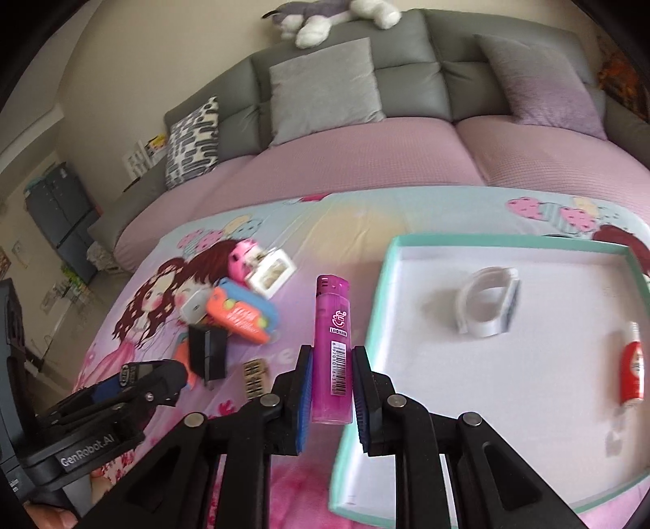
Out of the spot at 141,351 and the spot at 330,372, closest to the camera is the spot at 330,372.
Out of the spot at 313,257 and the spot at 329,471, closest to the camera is the spot at 329,471.
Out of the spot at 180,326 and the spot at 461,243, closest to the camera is the spot at 461,243.
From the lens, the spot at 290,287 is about 10.9 inches away.
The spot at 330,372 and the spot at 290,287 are 7.0 inches apart.
